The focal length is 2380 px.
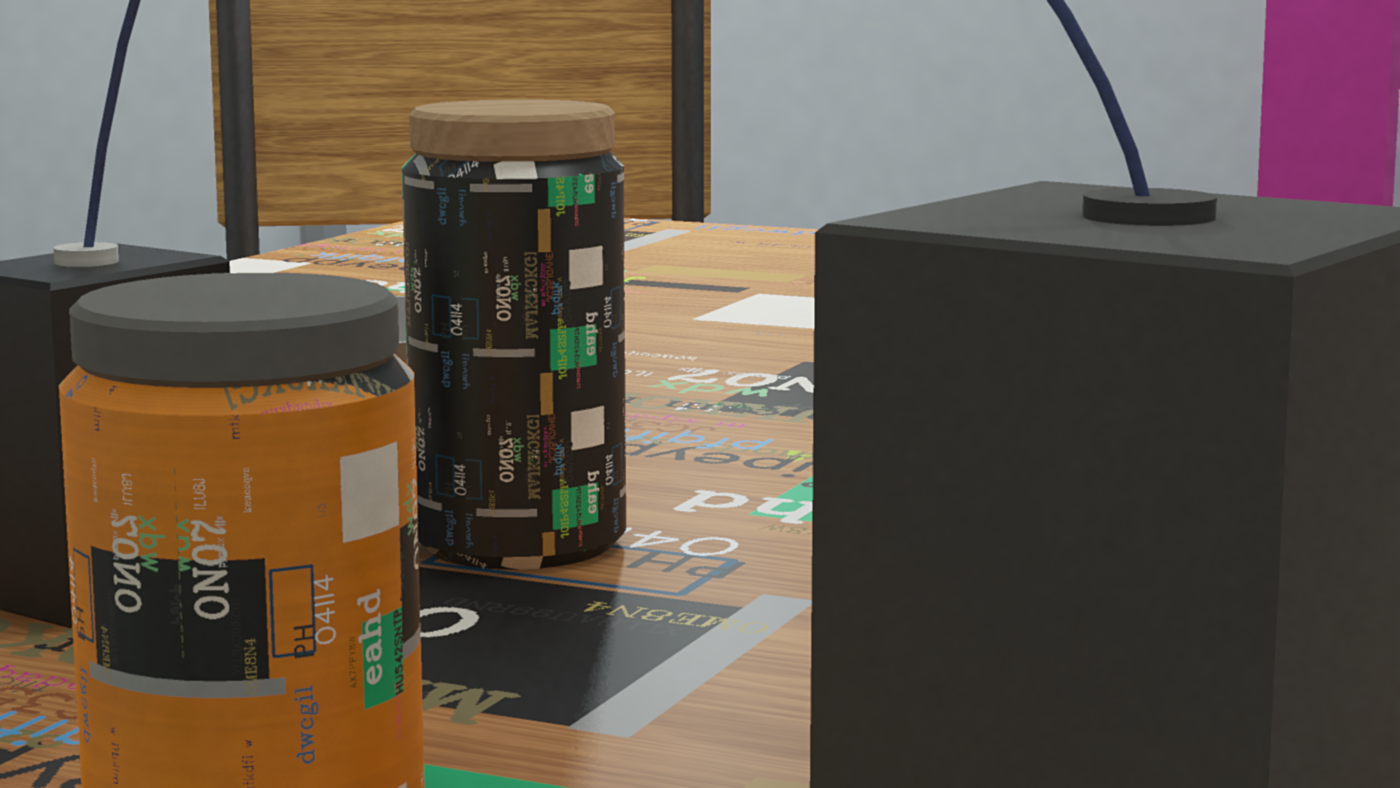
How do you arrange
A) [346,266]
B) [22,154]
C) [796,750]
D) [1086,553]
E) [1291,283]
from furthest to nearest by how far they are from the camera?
[22,154], [346,266], [796,750], [1086,553], [1291,283]

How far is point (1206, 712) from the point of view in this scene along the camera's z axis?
0.496 m

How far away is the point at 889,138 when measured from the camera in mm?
3591

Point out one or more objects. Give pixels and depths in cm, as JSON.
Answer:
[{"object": "jar", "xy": [243, 534], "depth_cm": 53.0}]

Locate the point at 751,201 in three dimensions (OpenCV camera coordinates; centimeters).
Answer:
(7.7, -28.9, 358.2)

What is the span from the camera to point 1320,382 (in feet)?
1.599

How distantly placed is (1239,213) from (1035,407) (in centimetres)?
8.1

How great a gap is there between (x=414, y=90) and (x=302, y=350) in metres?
1.509

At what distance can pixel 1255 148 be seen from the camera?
12.038 feet

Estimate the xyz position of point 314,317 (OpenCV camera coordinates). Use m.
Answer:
(-0.086, -0.017, 0.532)

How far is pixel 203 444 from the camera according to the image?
0.525 meters

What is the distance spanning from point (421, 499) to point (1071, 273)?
365 millimetres

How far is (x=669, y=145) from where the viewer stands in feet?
6.721

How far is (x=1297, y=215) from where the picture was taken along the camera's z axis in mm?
546

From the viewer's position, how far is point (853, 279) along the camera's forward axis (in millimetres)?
529

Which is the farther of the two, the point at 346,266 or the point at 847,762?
the point at 346,266

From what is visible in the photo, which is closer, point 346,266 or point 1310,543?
point 1310,543

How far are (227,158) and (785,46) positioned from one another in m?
1.667
